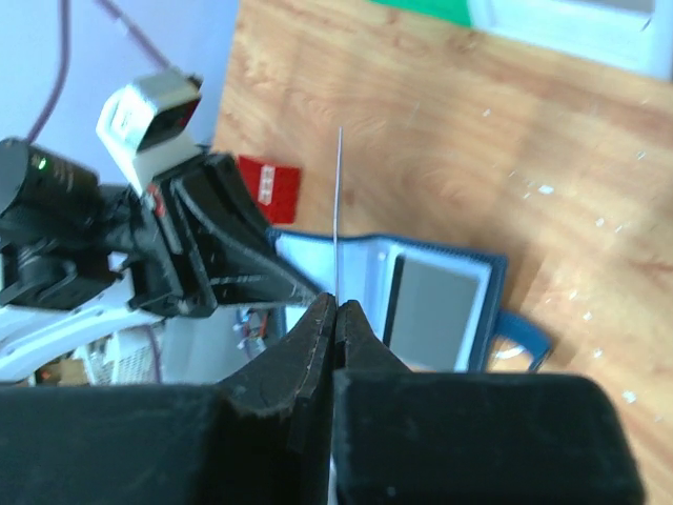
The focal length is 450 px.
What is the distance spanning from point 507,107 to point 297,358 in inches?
10.23

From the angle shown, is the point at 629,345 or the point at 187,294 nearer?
the point at 629,345

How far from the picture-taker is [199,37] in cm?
65.8

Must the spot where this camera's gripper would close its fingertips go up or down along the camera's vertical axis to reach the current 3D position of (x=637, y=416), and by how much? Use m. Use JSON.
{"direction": "down", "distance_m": 0.071}

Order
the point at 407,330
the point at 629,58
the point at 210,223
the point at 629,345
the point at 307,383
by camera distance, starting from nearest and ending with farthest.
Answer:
1. the point at 307,383
2. the point at 629,58
3. the point at 629,345
4. the point at 210,223
5. the point at 407,330

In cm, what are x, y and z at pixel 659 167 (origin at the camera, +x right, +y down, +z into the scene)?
(16.5, -4.3, 22.1)

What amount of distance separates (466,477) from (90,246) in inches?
14.64

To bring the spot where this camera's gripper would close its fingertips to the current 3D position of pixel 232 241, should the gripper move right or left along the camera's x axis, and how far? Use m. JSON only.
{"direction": "left", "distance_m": 0.068}

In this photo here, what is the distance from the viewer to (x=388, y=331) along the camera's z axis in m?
0.319

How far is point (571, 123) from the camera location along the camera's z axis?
0.842 ft

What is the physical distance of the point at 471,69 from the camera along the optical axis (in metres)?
0.312

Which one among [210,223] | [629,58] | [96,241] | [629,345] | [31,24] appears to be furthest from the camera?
[31,24]

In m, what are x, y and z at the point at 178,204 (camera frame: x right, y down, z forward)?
(-0.100, -0.030, 0.290)

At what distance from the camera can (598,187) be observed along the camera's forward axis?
0.806 feet

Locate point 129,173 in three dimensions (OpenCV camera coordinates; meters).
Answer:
(-0.129, -0.050, 0.287)

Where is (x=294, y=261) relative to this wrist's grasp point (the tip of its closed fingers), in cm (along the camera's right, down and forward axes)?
(-2.8, -1.1, 15.6)

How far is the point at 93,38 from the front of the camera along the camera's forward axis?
605 millimetres

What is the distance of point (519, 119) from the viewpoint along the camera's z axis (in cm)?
28.3

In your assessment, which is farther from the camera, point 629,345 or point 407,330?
point 407,330

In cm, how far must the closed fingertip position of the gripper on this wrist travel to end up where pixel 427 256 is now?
14.7

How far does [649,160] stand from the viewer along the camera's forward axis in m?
0.225

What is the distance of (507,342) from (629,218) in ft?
0.359

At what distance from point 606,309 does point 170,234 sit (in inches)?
10.52

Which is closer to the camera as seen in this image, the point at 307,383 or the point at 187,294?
the point at 307,383

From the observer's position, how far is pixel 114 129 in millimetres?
273

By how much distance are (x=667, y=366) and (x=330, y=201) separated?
31.2 cm

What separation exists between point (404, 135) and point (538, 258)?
153 millimetres
